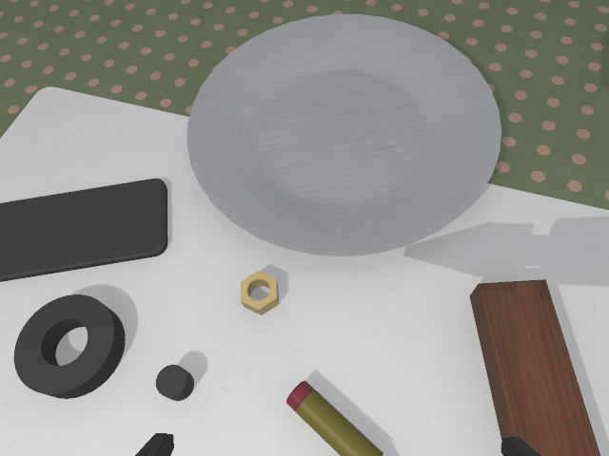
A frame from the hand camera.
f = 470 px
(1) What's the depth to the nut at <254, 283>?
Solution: 0.340 meters
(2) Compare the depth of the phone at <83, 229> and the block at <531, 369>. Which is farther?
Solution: the phone
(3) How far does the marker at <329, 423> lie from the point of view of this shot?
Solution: 0.281 meters
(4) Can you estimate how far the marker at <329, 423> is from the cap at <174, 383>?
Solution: 0.102 meters
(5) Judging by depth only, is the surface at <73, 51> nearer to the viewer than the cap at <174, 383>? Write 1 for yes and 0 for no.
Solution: 0
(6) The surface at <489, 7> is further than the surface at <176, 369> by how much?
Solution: 0.175 meters
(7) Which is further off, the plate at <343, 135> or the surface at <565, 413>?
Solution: the plate at <343, 135>
